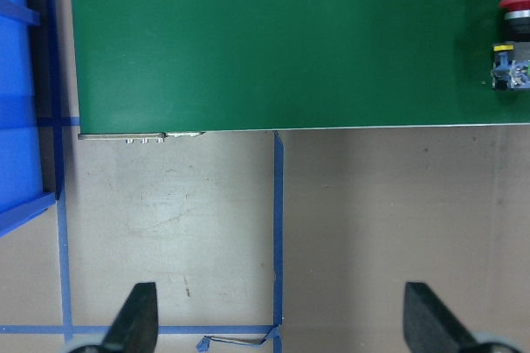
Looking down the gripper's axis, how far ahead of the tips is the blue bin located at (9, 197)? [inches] 8.5 inches along the approach axis.
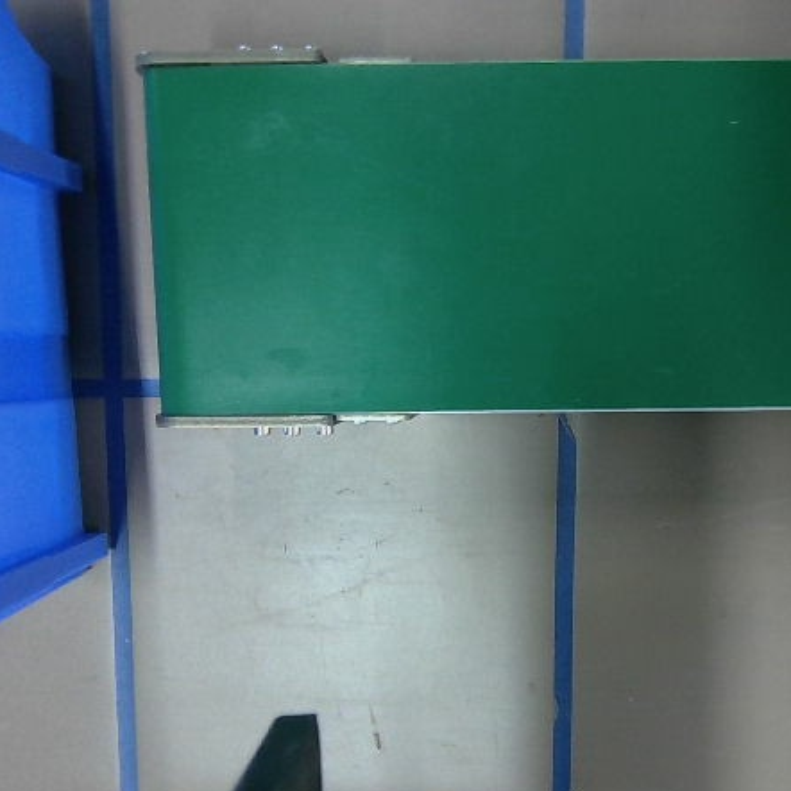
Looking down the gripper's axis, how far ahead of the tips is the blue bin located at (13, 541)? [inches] 8.5 inches along the approach axis.
